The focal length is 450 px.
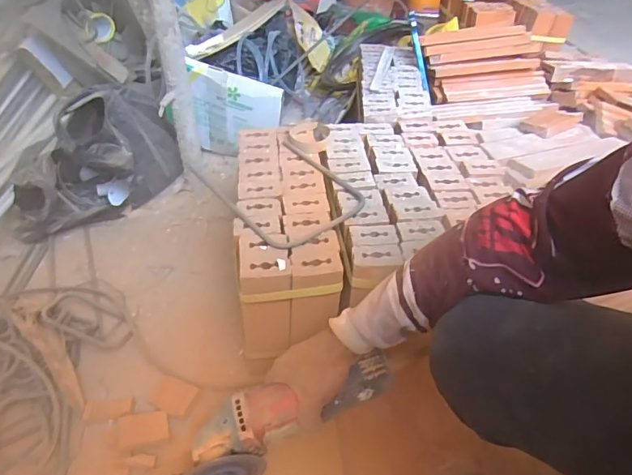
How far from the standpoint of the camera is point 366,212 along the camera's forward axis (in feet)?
2.085

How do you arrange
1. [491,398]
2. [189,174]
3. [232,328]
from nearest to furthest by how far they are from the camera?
[491,398] → [232,328] → [189,174]

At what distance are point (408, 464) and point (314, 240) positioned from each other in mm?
324

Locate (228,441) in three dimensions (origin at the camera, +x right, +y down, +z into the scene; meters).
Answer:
(-0.099, 0.229, 0.517)

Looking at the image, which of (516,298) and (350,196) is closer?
(516,298)

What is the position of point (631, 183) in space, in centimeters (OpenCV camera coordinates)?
(22.3, -3.8, 31.9)

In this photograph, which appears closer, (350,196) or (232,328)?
(350,196)

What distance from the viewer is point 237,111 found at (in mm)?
987

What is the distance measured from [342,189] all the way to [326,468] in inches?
15.02

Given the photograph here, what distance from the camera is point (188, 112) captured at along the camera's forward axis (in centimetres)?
89.4

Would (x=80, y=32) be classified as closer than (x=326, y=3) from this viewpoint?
Yes

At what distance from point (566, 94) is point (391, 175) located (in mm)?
574

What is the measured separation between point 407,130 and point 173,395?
57.6cm

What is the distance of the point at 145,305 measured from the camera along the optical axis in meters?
0.786

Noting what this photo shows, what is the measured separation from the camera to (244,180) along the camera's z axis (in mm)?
677

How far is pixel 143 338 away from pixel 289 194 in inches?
12.75

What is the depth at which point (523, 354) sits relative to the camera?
39.4 cm

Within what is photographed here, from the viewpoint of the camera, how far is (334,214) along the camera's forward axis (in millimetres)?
643

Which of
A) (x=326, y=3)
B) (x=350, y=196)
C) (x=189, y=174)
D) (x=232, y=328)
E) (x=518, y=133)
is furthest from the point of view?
(x=326, y=3)

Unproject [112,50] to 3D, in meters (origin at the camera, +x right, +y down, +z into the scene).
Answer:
(-0.539, -0.494, 1.194)

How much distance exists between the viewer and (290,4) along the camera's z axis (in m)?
1.361

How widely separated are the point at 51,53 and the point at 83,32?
109 mm

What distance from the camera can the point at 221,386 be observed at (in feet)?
2.233
